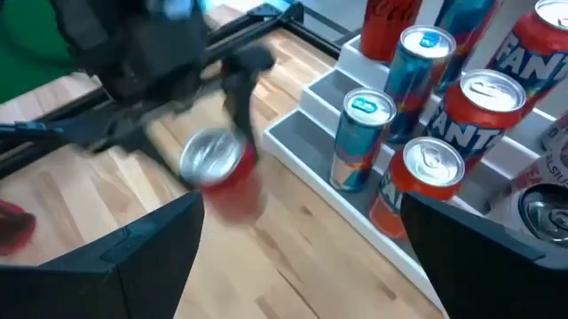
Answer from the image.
> Seen from the camera, does reaching the blue-tabbed can at column 369, row 107 from its right put the hand between the red Fanta can at column 529, row 58 and the blue-tabbed can at column 369, row 107?
yes
> Sweeping the blue-tabbed can at column 369, row 107 farther from the red Fanta can at column 529, row 58: fingers go on which side of the blue-tabbed can at column 369, row 107, right or left, in the camera view?
right
> Where should a text box go to avoid covering the blue-and-silver can at column 466, row 16, left or right?
left
> If the camera image were mistakenly flipped horizontally, would the blue-and-silver can at column 466, row 16 appear to the right or left of the gripper?
left
